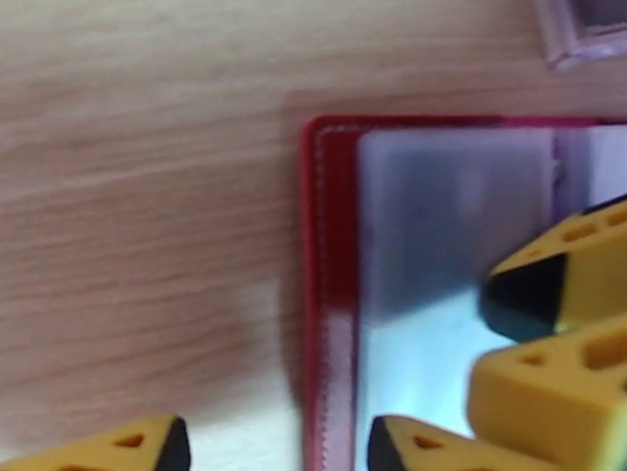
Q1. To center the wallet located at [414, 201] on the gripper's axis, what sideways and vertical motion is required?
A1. To line the gripper up with the wallet located at [414, 201] in its own frame, it should move 1.2 in to the right and 1.0 in up.

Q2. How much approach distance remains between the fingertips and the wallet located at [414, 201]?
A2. The wallet located at [414, 201]: 1.8 in.

